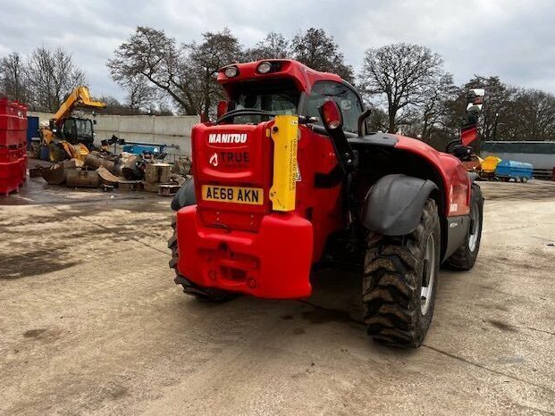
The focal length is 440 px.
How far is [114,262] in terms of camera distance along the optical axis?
221 inches

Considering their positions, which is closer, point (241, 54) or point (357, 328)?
point (357, 328)

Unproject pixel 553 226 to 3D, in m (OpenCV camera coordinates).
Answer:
(6.19, 0.41, 9.89)

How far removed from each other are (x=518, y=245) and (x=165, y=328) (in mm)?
6330

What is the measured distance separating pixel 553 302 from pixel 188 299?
12.4 feet

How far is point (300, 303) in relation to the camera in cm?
432

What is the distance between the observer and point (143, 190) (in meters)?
14.2

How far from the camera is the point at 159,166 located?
46.1 feet

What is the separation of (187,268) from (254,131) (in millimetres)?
1133

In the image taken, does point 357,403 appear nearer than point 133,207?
Yes

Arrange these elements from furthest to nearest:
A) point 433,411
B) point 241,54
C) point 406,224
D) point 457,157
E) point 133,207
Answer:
point 241,54 > point 133,207 > point 457,157 > point 406,224 > point 433,411

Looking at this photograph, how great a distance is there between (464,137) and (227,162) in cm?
573

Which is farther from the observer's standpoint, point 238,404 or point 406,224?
point 406,224

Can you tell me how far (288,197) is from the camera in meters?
2.91

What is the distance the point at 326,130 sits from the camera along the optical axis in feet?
10.7

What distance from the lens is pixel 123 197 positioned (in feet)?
40.3

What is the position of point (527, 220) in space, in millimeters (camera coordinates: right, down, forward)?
(6093, 315, 10740)

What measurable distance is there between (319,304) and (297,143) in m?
1.93

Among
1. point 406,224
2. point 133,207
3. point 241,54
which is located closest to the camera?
point 406,224

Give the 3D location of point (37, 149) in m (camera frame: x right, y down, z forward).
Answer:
(-14.21, -3.46, 26.15)

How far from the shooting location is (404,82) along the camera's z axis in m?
39.1

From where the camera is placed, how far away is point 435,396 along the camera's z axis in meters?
2.74

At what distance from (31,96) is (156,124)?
2699 cm
